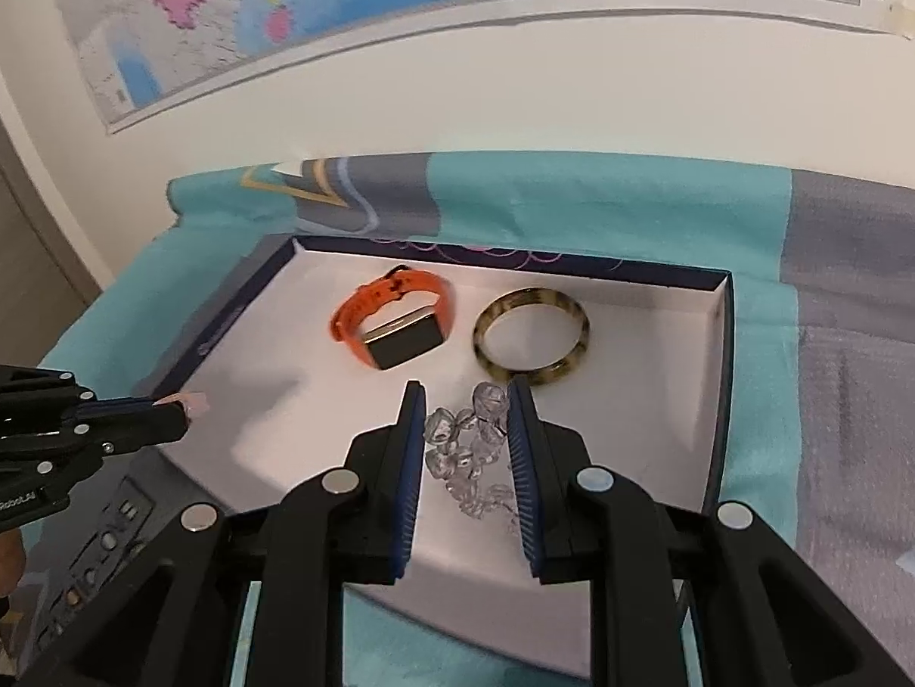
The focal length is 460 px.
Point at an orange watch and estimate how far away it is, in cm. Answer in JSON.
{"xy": [412, 335], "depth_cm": 24.4}
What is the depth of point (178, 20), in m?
0.359
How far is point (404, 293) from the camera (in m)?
0.294
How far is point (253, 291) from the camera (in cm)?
30.9
